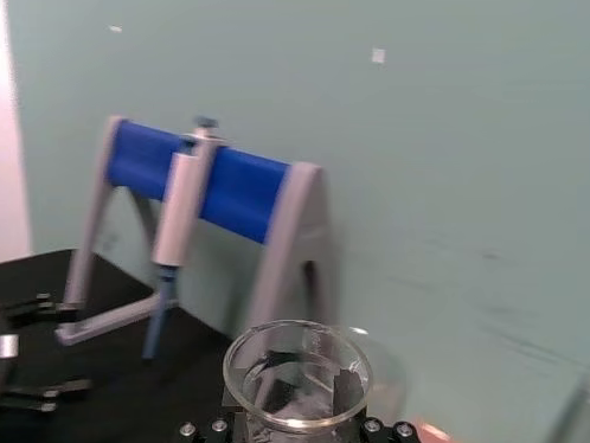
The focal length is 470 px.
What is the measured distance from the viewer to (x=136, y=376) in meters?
0.510

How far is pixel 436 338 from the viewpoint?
0.416m

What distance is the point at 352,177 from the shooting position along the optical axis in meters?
0.445

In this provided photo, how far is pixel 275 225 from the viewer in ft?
1.206

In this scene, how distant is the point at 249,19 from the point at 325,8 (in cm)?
9.7

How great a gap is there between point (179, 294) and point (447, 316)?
0.399m

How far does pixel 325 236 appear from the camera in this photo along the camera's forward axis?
1.304 feet

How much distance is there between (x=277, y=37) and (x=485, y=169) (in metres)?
0.242

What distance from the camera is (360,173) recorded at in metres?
0.438

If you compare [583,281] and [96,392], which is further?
[96,392]

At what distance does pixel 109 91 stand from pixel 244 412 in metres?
0.667

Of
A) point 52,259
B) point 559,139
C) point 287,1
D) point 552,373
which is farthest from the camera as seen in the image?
point 52,259

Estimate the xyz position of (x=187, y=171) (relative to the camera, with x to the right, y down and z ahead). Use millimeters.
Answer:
(-94, -44, 406)

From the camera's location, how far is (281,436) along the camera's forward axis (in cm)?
13.5

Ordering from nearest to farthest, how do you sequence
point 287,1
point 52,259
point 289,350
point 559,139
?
point 289,350, point 559,139, point 287,1, point 52,259

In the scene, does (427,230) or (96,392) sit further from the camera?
(96,392)

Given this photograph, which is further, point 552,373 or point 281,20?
point 281,20

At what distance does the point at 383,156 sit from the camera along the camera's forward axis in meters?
0.421

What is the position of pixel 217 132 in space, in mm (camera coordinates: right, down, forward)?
(-92, -106, 554)

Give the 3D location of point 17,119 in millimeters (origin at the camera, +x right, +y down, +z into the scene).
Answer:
(-582, -215, 951)

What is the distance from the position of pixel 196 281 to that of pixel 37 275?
0.890ft

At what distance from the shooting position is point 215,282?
61.4 cm

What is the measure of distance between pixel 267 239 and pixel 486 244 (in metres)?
0.174
